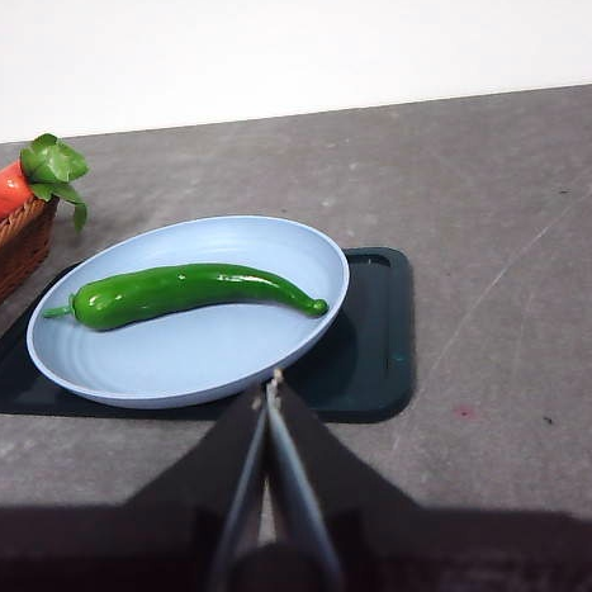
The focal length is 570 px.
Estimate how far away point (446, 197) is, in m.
0.476
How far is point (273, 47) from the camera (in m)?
0.696
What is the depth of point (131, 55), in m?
0.731
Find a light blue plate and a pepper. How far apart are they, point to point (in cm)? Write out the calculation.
Light blue plate: pixel (197, 356), depth: about 33.8 cm
Pepper: pixel (114, 301), depth: about 35.9 cm
Gap in the image plane: about 6.3 cm
Depth gap = 35.9 - 33.8 = 2.1 cm
Distance = sqrt(gap in the image plane^2 + depth gap^2) = sqrt(6.3^2 + 2.1^2) = 6.6 cm
